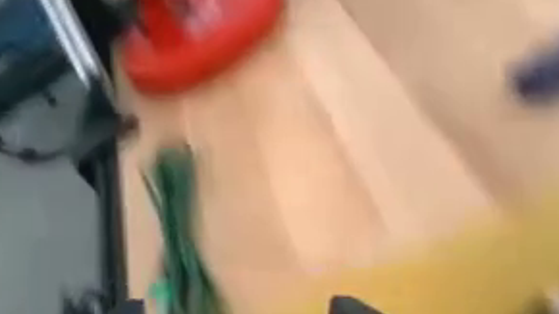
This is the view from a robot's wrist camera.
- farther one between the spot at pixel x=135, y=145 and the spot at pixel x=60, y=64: spot at pixel x=60, y=64
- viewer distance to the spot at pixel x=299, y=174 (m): 0.369
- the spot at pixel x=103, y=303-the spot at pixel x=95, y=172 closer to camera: spot at pixel x=103, y=303
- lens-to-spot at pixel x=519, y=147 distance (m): 0.317
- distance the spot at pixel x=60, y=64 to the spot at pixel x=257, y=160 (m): 0.317
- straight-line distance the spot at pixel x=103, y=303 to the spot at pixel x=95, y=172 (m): 0.144
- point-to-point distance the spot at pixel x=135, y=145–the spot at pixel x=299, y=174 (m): 0.161
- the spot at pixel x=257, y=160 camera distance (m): 0.395
